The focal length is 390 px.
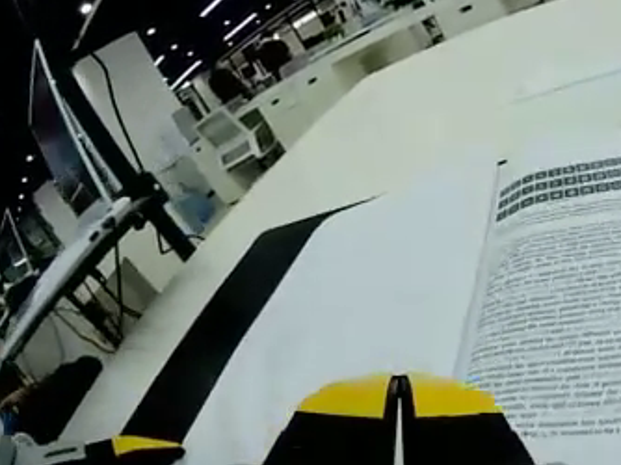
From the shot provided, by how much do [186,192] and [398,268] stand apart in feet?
13.627

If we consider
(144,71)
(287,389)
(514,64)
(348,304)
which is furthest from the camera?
(144,71)

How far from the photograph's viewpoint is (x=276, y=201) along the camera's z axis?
54.7cm

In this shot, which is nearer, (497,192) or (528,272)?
(528,272)

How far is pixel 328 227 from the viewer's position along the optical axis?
36.6cm

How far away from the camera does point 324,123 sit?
80.8 cm

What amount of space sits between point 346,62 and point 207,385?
2.660 m

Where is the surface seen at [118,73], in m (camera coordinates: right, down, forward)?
(-2.509, -1.888, 4.230)

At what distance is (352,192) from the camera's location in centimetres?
40.4

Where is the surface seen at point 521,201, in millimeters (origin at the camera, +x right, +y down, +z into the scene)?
(124, -17, 208)

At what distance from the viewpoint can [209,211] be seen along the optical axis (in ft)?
12.422

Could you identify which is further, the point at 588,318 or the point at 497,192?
the point at 497,192

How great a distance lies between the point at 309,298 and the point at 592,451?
218 mm

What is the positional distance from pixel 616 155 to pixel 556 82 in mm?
195

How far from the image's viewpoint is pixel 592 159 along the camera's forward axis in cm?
19.2

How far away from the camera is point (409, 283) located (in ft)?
0.729

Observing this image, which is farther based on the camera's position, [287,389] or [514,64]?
[514,64]

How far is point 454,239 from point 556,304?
91mm

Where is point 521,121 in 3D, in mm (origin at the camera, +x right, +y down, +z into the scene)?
(187, -100, 306)

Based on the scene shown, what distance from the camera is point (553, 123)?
27.1 cm

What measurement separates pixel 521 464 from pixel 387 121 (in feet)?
1.744

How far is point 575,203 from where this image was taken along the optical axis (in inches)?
6.94

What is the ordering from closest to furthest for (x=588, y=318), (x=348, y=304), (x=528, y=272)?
(x=588, y=318) < (x=528, y=272) < (x=348, y=304)
